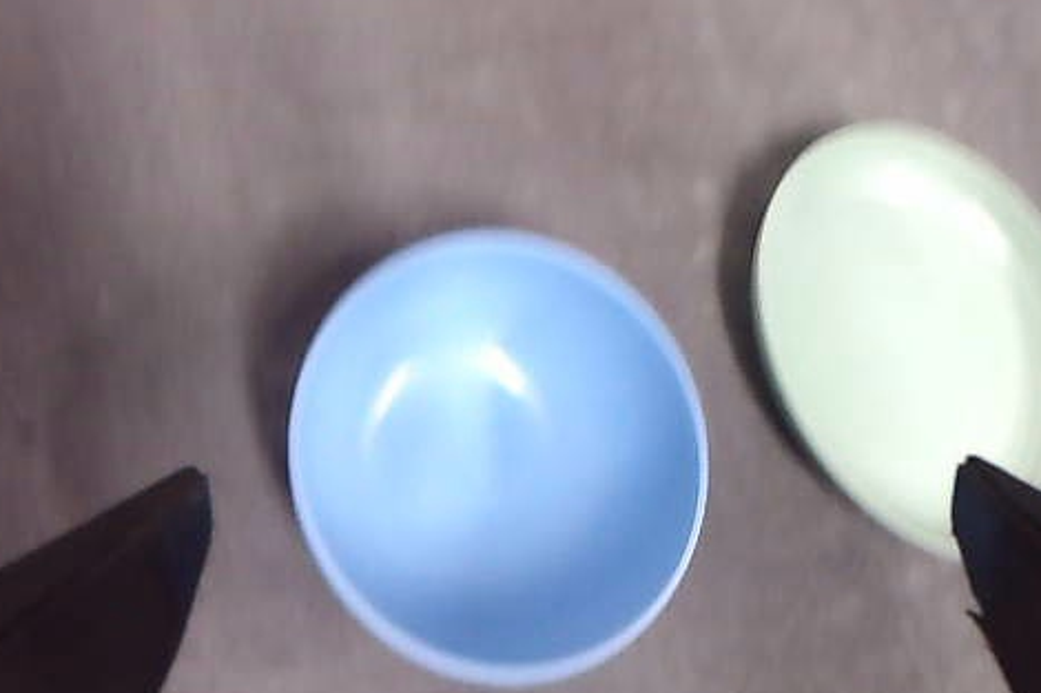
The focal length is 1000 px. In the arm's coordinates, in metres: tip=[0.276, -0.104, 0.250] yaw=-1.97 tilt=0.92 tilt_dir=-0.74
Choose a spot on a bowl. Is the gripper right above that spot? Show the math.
Bowl: pixel (499, 457)
Spot straight below the gripper: (287, 673)
Error right in the picture ≈ 0.064 m
Error up in the picture ≈ 0.074 m
Picture right, in the arm's axes = (cos(yaw), sin(yaw)) = (cos(-1.97), sin(-1.97)) = (-0.389, -0.921)
Picture up, in the arm's axes = (-sin(yaw), cos(yaw)) = (0.921, -0.389)
Move = error right × picture right + error up × picture up = 0.064 × (-0.389, -0.921) + 0.074 × (0.921, -0.389) = (0.043, -0.088) m
Target = tip + move = (0.276, -0.104) + (0.043, -0.088) = (0.319, -0.192) m
Length of the move = √(0.043² + (-0.088)²) = 0.098 m
Lined up (within 0.02 m)? 0.098 ≥ 0.02, so no
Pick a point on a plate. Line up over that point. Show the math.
Plate: pixel (922, 328)
Spot straight below the gripper: (287, 673)
Error right in the picture ≈ 0.265 m
Error up in the picture ≈ 0.155 m
Picture right, in the arm's axes = (cos(yaw), sin(yaw)) = (cos(-1.97), sin(-1.97)) = (-0.389, -0.921)
Picture up, in the arm's axes = (-sin(yaw), cos(yaw)) = (0.921, -0.389)
Move = error right × picture right + error up × picture up = 0.265 × (-0.389, -0.921) + 0.155 × (0.921, -0.389) = (0.040, -0.304) m
Target = tip + move = (0.276, -0.104) + (0.040, -0.304) = (0.316, -0.408) m
Length of the move = √(0.040² + (-0.304)²) = 0.307 m
Already lined up (within 0.02 m)? 0.307 ≥ 0.02, so no
